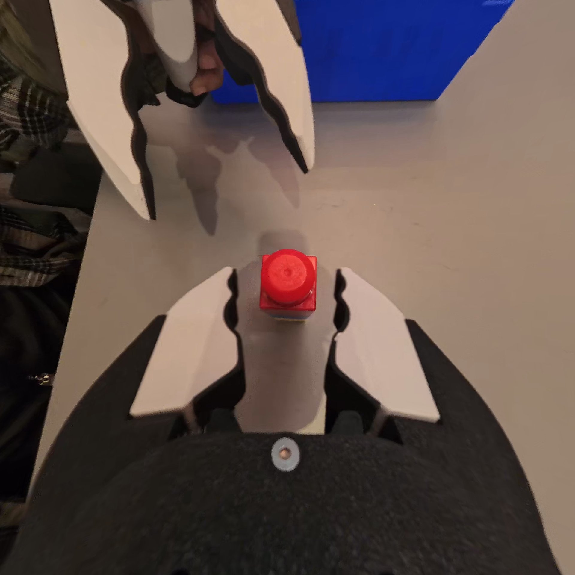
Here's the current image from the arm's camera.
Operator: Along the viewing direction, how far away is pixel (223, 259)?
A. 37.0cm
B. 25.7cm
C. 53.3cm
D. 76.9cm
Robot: B
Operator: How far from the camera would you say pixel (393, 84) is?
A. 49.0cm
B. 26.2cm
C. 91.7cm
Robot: B
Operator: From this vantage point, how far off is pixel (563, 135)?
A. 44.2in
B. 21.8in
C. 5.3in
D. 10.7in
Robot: D
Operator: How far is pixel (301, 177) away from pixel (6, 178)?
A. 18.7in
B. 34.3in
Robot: A
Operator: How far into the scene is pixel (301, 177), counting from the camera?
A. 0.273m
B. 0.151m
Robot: A
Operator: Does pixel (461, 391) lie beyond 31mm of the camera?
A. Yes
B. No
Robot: A
